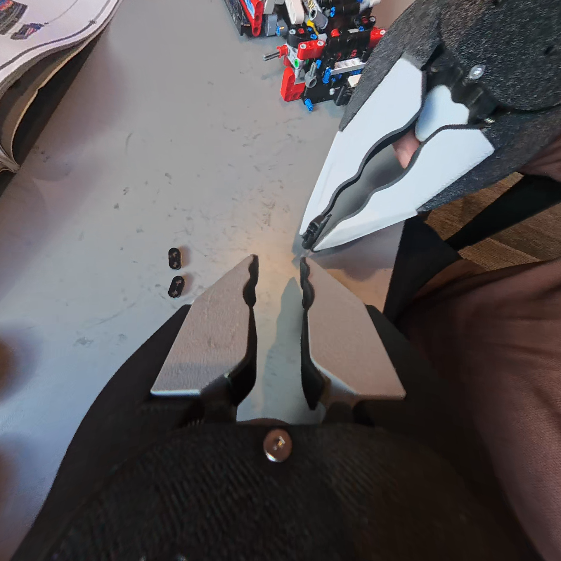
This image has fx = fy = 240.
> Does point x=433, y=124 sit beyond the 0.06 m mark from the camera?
yep
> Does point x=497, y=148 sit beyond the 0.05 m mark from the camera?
yep
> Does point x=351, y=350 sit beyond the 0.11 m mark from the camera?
nope
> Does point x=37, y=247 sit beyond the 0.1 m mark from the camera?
yep
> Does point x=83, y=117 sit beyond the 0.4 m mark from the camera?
nope
